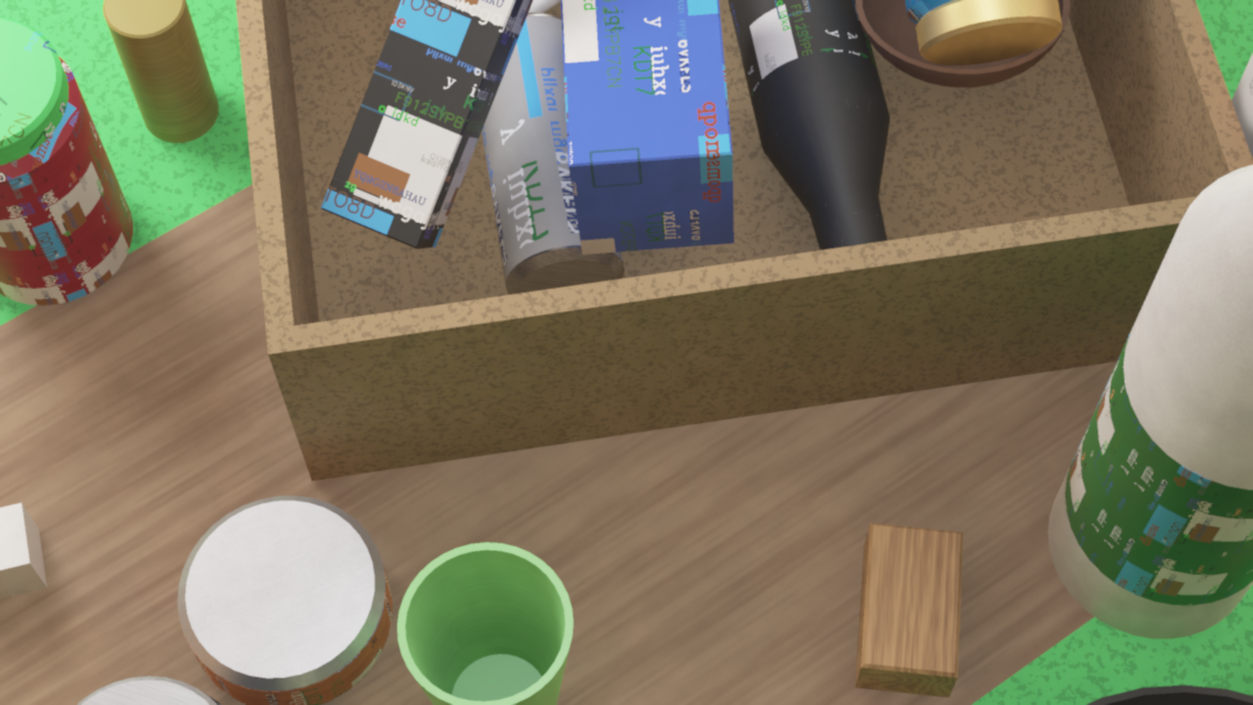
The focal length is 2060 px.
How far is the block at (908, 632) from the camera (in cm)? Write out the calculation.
True size ≈ 6.8 cm
Endpoints: (905, 692), (916, 527)
Apparent size = √((916 - 905)² + (692 - 527)²) = 165 px
Depth = focal length × true size / apparent size = 2060 × 6.8 / 165 = 84.9 cm
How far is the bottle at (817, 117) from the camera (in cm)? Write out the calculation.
True size ≈ 5.8 cm
Endpoints: (759, 131), (885, 102)
Apparent size = √((885 - 759)² + (131 - 102)²) = 129 px
Depth = focal length × true size / apparent size = 2060 × 5.8 / 129 = 92.6 cm
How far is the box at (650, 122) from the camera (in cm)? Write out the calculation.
True size ≈ 6.5 cm
Endpoints: (566, 127), (729, 119)
Apparent size = √((729 - 566)² + (127 - 119)²) = 163 px
Depth = focal length × true size / apparent size = 2060 × 6.5 / 163 = 82.1 cm
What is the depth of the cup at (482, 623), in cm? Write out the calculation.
True size ≈ 6.5 cm
Endpoints: (397, 623), (573, 623)
Apparent size = 573 - 397 = 176 px
Depth = focal length × true size / apparent size = 2060 × 6.5 / 176 = 76.1 cm
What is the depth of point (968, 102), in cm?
98.5
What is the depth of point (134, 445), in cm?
90.6
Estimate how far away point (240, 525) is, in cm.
85.0
